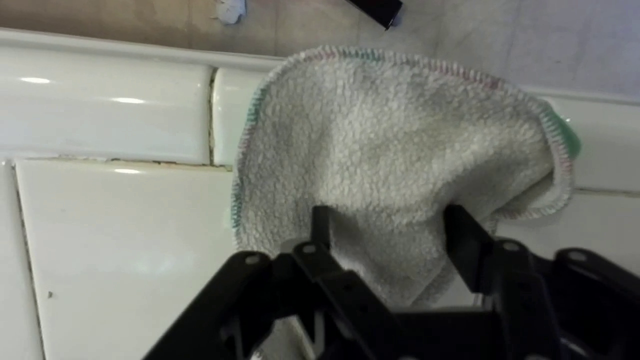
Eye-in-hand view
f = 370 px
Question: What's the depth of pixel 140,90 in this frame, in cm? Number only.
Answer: 15.2

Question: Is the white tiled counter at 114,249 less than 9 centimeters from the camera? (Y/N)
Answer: N

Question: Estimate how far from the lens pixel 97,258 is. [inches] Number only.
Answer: 6.7

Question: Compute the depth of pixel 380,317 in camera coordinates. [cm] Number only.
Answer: 8.4

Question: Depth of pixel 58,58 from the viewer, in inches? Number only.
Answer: 5.9

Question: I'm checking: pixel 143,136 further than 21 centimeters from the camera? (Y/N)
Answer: N

